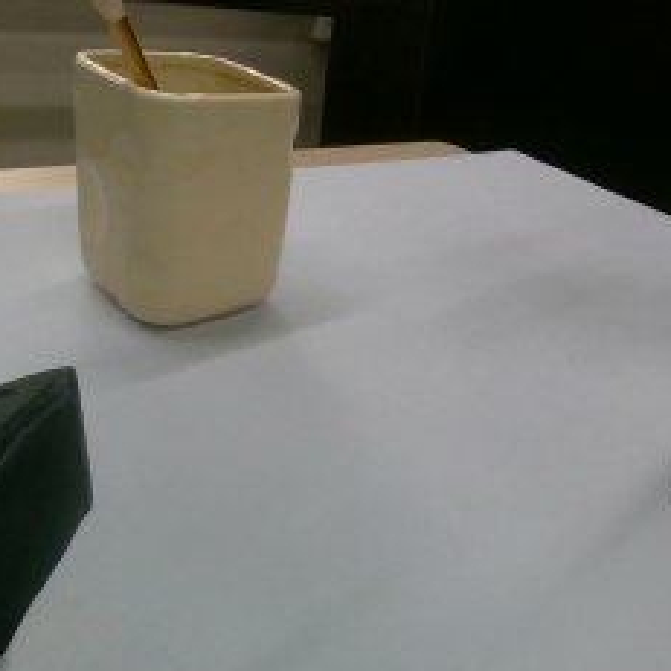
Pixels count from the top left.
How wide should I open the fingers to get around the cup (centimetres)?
9.9cm
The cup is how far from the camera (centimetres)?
26.2cm
